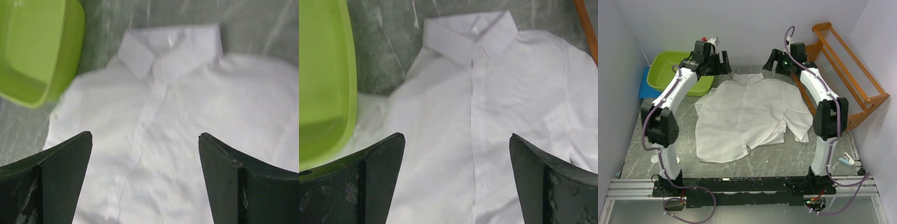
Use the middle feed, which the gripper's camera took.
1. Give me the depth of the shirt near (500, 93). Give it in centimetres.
About 39.5 centimetres.
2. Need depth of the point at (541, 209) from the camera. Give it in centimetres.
About 8.4 centimetres.
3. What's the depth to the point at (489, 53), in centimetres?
About 38.4 centimetres.
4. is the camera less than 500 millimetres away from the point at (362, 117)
Yep.
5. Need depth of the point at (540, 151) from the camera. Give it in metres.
About 0.100 metres.
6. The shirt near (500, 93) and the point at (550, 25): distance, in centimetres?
About 20.1 centimetres.
